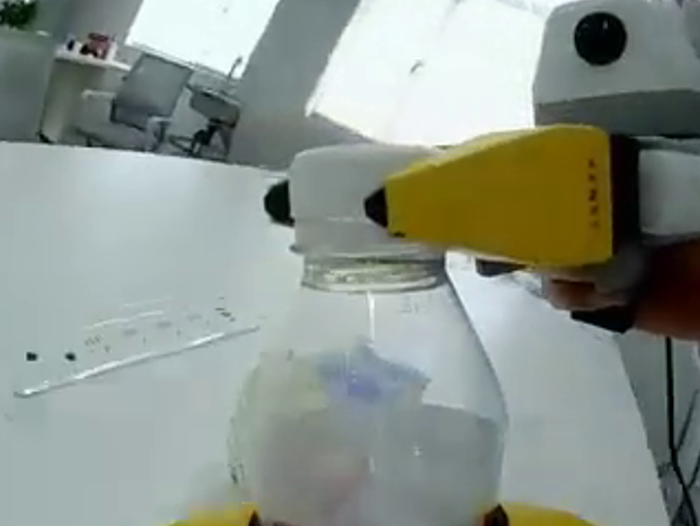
| the spot at pixel (x=414, y=518) depth estimate | 8 cm |
| the spot at pixel (x=654, y=324) depth estimate | 17 cm |
| the spot at pixel (x=333, y=12) depth estimate | 276 cm |
| the spot at pixel (x=672, y=518) depth estimate | 65 cm |
